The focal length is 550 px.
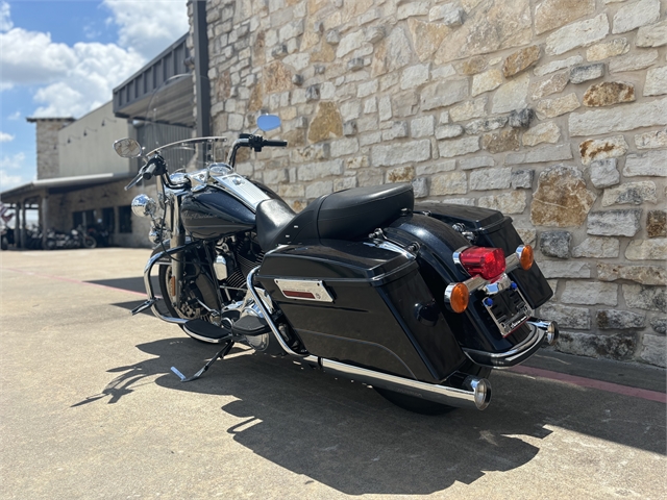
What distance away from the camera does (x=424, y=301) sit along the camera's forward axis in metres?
2.33

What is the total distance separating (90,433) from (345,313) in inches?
57.0

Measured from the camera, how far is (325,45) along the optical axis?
5910 mm

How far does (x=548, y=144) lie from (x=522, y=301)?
74.3 inches

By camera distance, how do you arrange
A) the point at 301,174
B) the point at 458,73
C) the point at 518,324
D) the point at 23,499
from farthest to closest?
the point at 301,174 → the point at 458,73 → the point at 518,324 → the point at 23,499

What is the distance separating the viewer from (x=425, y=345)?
7.45 ft

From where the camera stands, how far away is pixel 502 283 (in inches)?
100

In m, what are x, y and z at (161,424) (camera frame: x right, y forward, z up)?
(-0.89, 2.84, -0.90)

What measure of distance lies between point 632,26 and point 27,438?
4355 millimetres

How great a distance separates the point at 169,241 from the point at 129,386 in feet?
3.95

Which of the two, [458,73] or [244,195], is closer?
[244,195]

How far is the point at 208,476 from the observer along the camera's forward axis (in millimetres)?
2293

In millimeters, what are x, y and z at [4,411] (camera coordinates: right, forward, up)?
(-1824, 3051, -899)

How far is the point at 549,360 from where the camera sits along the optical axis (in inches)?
155

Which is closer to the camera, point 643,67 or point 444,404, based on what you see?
point 444,404

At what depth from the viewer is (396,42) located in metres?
5.20

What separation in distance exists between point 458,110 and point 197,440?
3.41 m

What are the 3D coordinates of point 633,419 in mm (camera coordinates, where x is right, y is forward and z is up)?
(1551, 2848, -877)

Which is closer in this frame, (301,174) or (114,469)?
(114,469)

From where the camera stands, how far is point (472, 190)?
4.61 meters

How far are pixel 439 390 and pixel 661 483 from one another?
930mm

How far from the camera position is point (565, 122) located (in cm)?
404

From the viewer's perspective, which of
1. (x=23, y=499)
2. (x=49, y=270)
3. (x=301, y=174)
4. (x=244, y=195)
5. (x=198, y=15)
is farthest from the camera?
(x=49, y=270)
